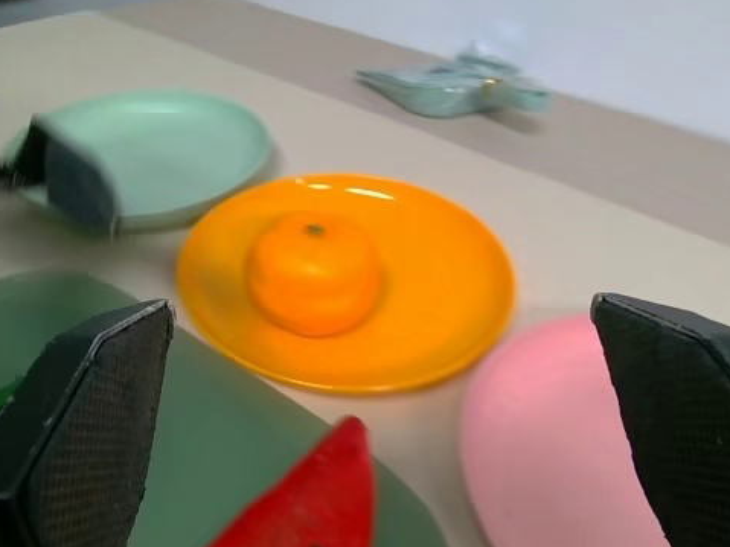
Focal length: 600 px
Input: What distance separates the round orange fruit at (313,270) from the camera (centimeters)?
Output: Close to 30 cm.
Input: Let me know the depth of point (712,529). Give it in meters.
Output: About 0.07 m.
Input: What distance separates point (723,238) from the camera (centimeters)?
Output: Roughly 45 cm.
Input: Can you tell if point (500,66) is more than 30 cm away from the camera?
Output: Yes
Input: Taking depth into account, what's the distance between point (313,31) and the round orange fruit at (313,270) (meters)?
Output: Straight line: 0.57 m.
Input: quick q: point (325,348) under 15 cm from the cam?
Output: No
